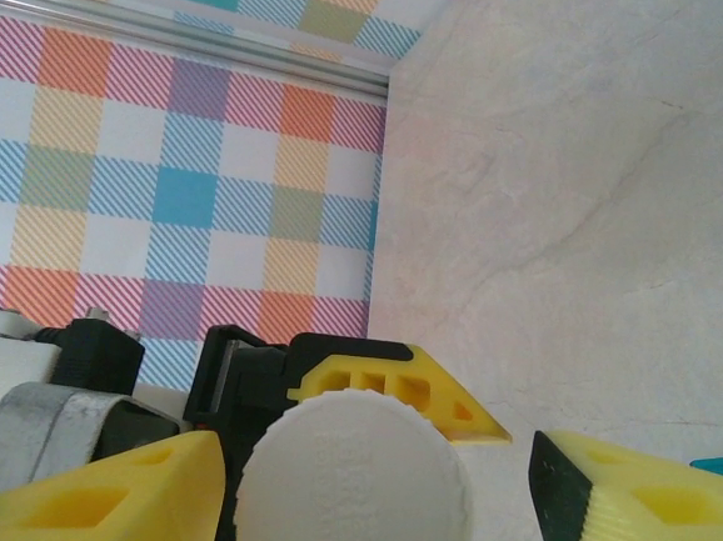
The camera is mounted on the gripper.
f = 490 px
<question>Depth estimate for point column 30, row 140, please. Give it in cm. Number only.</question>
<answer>69.8</answer>
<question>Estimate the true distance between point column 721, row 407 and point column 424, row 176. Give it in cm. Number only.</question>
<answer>44.3</answer>
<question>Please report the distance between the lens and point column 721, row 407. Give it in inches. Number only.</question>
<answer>9.9</answer>
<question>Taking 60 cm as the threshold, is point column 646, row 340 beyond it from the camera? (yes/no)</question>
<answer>no</answer>
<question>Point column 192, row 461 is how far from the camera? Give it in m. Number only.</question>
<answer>0.081</answer>
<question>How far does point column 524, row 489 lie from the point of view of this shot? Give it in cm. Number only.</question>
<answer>38.8</answer>
